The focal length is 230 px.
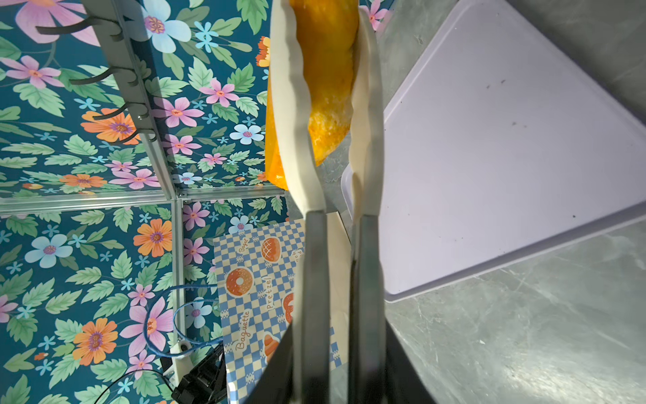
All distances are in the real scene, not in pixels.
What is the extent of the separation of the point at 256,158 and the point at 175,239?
37.7cm

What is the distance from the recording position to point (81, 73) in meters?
0.379

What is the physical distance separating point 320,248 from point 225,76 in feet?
1.673

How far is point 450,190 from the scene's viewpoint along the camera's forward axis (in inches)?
11.96

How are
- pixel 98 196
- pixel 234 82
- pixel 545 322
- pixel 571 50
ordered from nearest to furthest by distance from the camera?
pixel 571 50
pixel 545 322
pixel 234 82
pixel 98 196

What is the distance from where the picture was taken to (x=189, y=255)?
78.7 centimetres

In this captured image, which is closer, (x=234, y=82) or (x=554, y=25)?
(x=554, y=25)

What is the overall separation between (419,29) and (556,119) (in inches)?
8.74

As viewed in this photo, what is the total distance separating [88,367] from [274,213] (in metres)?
0.645

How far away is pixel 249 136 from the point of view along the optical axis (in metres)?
0.645

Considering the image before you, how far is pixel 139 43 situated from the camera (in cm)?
36.4

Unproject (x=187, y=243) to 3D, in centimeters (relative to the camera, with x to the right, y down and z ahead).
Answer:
(-53.0, 15.9, 79.6)

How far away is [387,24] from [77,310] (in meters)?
1.018

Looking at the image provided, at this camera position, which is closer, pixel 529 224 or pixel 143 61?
pixel 529 224

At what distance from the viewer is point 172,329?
69.8cm

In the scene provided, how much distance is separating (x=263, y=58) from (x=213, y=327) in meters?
0.777

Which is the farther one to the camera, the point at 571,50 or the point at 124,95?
the point at 124,95

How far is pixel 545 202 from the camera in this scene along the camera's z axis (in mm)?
220

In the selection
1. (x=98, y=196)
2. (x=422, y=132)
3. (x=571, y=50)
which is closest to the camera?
(x=571, y=50)

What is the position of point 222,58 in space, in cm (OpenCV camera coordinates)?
(-21.6, -23.9, 42.2)

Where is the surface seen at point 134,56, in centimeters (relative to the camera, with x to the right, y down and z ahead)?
(-32.9, -20.9, 36.4)

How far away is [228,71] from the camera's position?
0.449 m

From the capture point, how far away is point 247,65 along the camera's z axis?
44.7 cm
